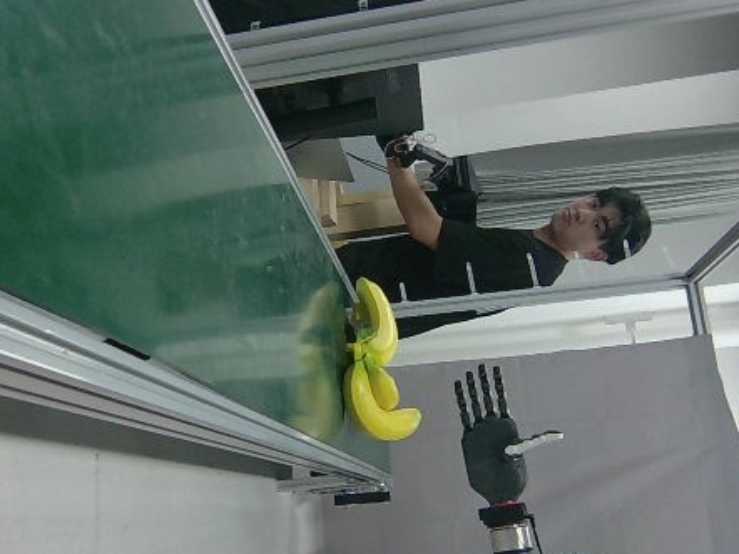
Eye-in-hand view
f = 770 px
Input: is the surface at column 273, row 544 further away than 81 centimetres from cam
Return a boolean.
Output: True
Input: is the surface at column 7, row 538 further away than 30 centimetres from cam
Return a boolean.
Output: True
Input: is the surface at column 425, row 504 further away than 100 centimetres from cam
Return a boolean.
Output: True
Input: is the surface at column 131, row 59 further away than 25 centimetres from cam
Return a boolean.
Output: True
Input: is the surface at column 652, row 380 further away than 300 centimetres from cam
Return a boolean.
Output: False
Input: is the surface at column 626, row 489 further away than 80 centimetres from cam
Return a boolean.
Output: True
